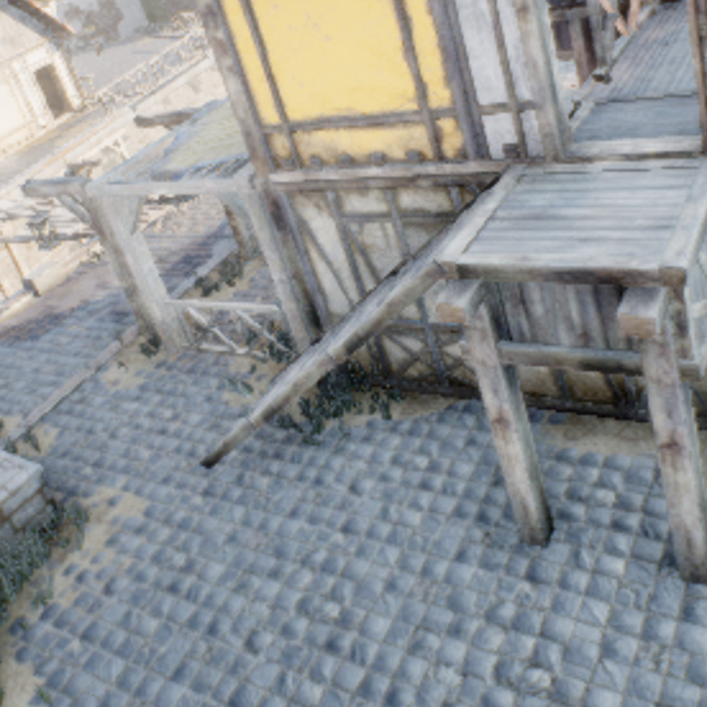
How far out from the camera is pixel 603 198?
22.2 feet

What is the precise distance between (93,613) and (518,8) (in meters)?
7.32

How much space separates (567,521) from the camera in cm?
827

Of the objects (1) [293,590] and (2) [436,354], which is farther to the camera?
(2) [436,354]

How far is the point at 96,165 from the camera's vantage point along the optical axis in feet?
83.7

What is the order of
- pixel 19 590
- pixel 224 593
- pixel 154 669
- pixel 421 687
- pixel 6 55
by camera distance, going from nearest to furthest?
pixel 421 687
pixel 154 669
pixel 224 593
pixel 19 590
pixel 6 55

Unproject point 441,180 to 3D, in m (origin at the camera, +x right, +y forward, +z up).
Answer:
(0.90, 8.29, 1.82)

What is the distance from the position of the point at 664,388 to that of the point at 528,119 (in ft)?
9.11

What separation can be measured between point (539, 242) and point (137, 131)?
25758 millimetres

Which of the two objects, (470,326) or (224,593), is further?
(224,593)

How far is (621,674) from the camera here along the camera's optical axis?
22.8 ft

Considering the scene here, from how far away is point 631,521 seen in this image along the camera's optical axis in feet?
26.5

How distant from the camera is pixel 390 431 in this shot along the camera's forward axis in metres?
10.0

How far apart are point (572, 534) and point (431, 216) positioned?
3.35 meters

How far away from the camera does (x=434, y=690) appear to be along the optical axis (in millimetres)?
7265

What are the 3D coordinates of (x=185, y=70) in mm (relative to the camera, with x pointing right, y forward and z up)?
(-6995, 32291, 11850)

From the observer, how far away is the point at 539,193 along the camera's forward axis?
23.6ft

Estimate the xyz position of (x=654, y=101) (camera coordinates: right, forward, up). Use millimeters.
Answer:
(3147, 8439, 2685)

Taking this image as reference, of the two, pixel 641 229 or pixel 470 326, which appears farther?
pixel 470 326

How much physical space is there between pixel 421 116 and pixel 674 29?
435 cm

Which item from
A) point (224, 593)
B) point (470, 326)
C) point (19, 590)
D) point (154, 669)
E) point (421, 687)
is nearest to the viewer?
point (470, 326)

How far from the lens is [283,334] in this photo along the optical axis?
1223cm

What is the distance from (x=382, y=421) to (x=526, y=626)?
3277mm
